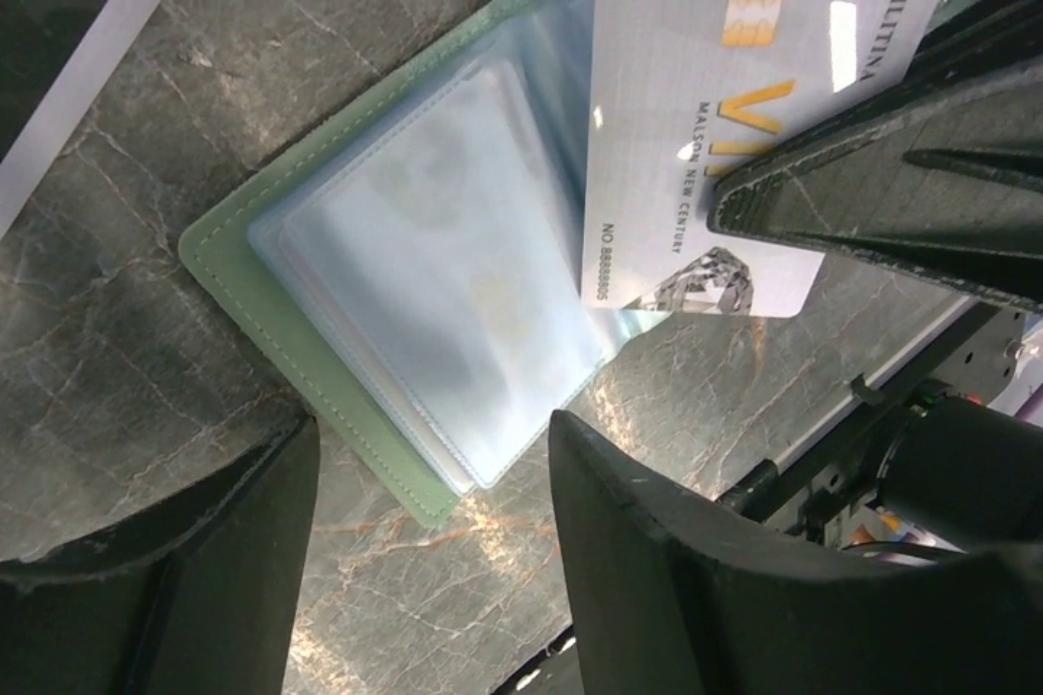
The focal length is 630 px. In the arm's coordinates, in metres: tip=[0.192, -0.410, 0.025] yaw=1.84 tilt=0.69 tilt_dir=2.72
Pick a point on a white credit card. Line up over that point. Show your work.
White credit card: at (720, 73)
Where the gripper would land: (419, 417)
Gap right in the image ≈ 0.046 m
Gap up in the image ≈ 0.077 m
Image right, in the arm's axes = (cos(yaw), sin(yaw)) = (cos(1.84), sin(1.84)) = (-0.266, 0.964)
Image up, in the arm's axes = (-sin(yaw), cos(yaw)) = (-0.964, -0.266)
Move = gap right * image right + gap up * image up = 0.046 * (-0.266, 0.964) + 0.077 * (-0.964, -0.266) = (-0.086, 0.024) m
Target = tip + move = (0.192, -0.410) + (-0.086, 0.024) = (0.106, -0.386) m
Distance to move = sqrt((-0.086)^2 + 0.024^2) = 0.089 m
Lined up to begin with (within 0.02 m)? 0.089 >= 0.02, so no
